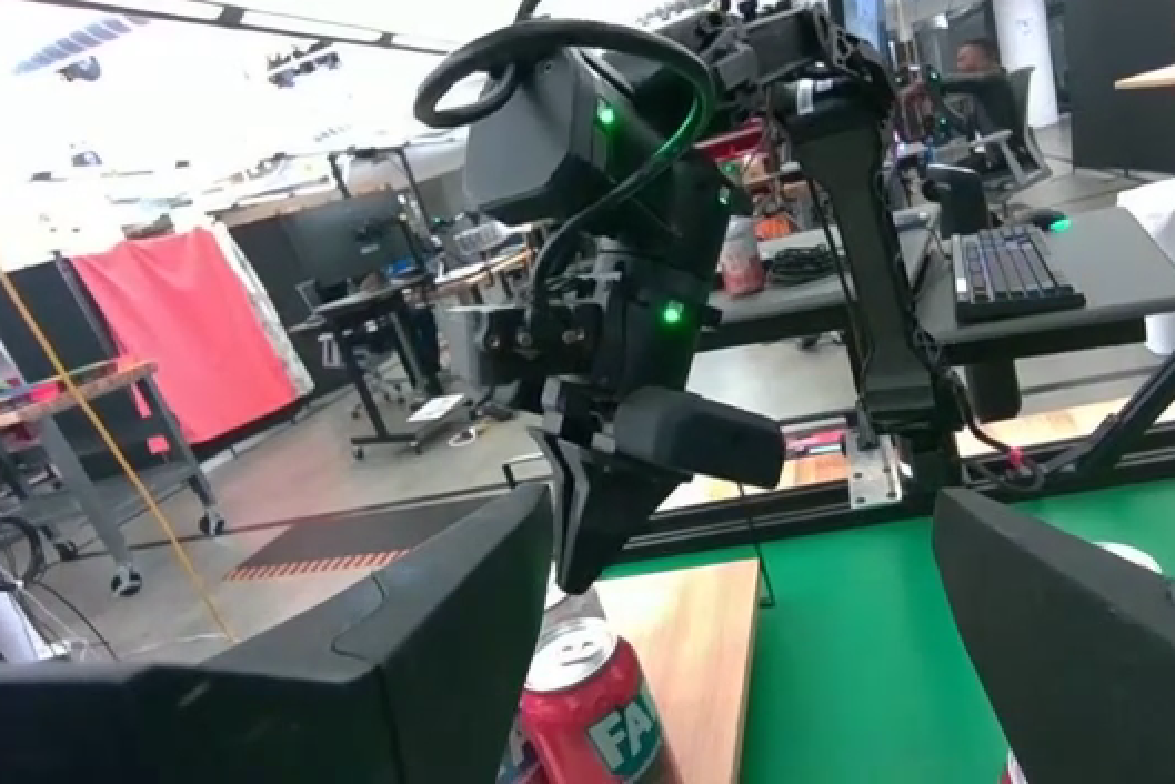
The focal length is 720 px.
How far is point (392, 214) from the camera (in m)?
4.158
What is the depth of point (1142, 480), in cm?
64.2
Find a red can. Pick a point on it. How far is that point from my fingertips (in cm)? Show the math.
Where the fingertips would meet: at (746, 516), depth ≈ 11.0 cm
Red can: at (587, 702), depth ≈ 34.2 cm
Ahead = object depth − fingertip depth = 34.2 − 11.0 = 23.2 cm
Right of the fingertips ≈ -5.4 cm
Down from the fingertips ≈ 13.0 cm
Total distance = √(ahead² + right² + down²) = √(23.2² + (-5.4)² + 13.0²) = 27.1 cm
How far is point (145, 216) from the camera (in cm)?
498.8
